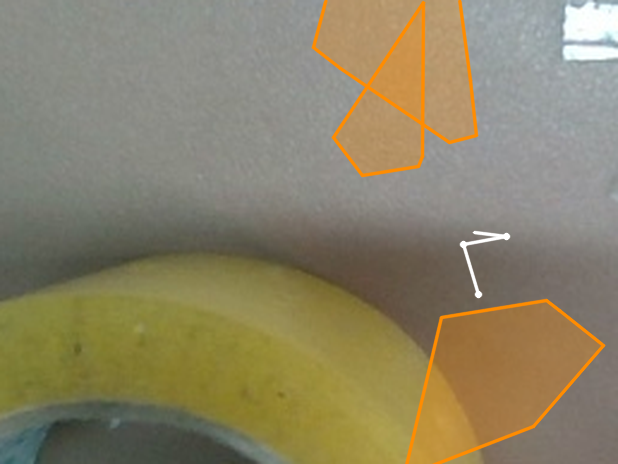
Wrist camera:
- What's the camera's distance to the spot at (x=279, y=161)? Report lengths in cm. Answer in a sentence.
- Seen from the camera, the spot at (x=279, y=161) lies at a depth of 17.1 cm.
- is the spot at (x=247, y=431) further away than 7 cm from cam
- yes
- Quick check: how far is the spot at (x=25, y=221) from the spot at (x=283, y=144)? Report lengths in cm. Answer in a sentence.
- Taking depth into account, the spot at (x=25, y=221) and the spot at (x=283, y=144) are 4.9 cm apart.
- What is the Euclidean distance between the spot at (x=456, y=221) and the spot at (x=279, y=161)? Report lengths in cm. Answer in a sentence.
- The straight-line distance between the spot at (x=456, y=221) and the spot at (x=279, y=161) is 3.3 cm.
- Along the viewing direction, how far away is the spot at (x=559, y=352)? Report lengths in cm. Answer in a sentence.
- Looking through the camera, the spot at (x=559, y=352) is about 16.5 cm away.
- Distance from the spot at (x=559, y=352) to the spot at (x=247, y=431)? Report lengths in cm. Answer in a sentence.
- Measured point to point, the spot at (x=247, y=431) and the spot at (x=559, y=352) are 6.9 cm apart.
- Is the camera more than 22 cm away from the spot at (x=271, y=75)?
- no
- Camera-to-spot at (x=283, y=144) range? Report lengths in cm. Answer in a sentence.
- From the lens, the spot at (x=283, y=144) is about 17.0 cm away.
